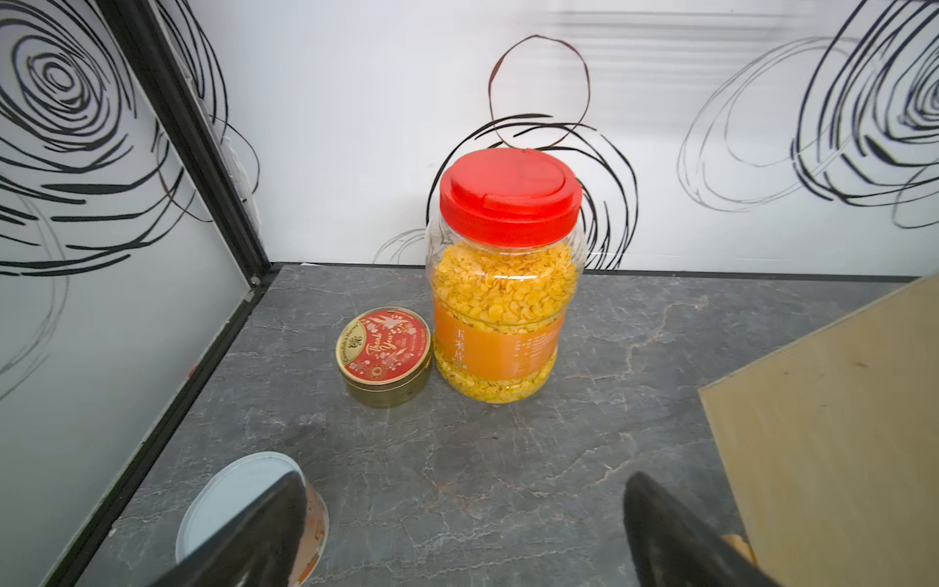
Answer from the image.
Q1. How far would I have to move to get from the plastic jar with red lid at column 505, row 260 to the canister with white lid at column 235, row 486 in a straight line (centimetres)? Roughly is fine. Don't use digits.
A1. twenty-four centimetres

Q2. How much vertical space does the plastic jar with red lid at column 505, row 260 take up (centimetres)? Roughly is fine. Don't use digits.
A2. twenty centimetres

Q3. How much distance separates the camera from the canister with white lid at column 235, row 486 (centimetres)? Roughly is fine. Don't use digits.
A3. twenty-three centimetres

